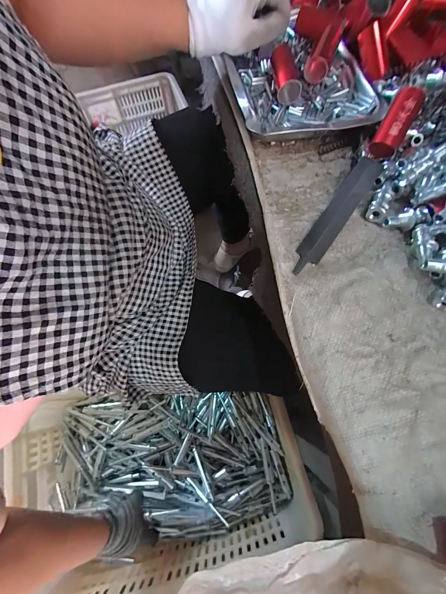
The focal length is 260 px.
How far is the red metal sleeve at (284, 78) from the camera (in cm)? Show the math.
Edges: (280, 44), (291, 104)
Physical span ≈ 7.8 cm
Span in pixels = √((291 − 280)² + (104 − 44)²) = 61 px
Depth = focal length × physical span / span in pixels = 260 × 7.8 / 61 = 33.2 cm
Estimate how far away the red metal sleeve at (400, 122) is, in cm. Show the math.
Edges: (416, 86), (376, 159)
Physical span ≈ 8.8 cm
Span in pixels = √((416 − 376)² + (159 − 86)²) = 83 px
Depth = focal length × physical span / span in pixels = 260 × 8.8 / 83 = 27.6 cm
